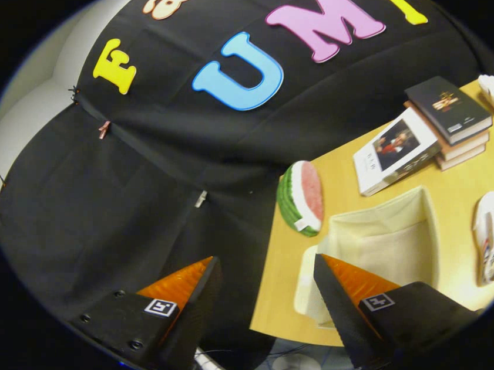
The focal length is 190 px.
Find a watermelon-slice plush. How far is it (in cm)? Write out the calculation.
Location: (299, 187)
Edges: (277, 201), (322, 197)
Size in the image = sqrt((322 - 277)^2 + (201 - 197)^2) = 45 px
Actual size ≈ 14.8 cm
Depth = focal length * actual size / size in the image = 190 * 14.8 / 45 = 62.5 cm
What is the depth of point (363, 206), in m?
0.52
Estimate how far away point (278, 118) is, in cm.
75.6
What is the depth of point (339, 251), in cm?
36.9
